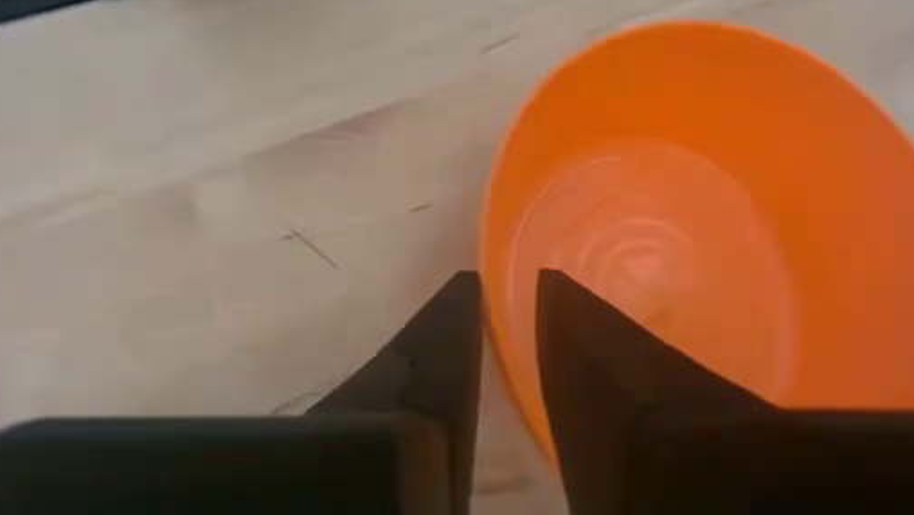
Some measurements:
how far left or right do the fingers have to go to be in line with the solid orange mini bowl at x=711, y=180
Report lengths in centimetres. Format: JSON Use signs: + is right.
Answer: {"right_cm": 6}
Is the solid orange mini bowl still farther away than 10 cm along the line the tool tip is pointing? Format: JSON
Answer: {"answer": false}
